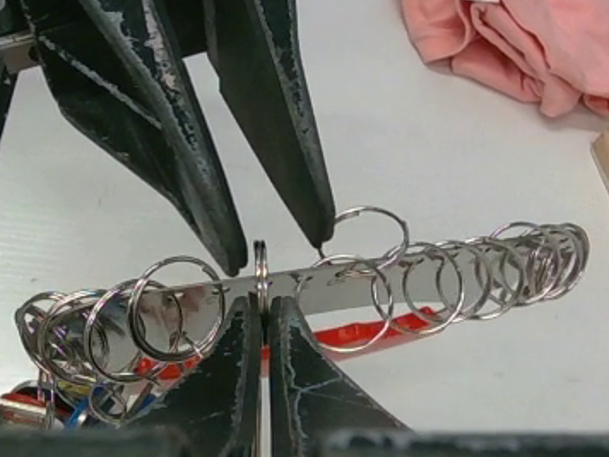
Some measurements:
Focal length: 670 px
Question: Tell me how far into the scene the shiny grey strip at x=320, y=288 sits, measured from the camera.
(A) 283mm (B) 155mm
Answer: B

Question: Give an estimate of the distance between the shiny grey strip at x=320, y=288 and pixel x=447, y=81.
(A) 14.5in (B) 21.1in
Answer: A

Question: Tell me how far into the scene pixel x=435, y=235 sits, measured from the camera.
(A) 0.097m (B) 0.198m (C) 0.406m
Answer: C

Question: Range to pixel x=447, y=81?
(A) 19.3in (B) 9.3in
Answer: A

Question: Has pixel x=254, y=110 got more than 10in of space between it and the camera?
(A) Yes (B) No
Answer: B

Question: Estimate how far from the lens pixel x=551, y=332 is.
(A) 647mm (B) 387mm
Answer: B

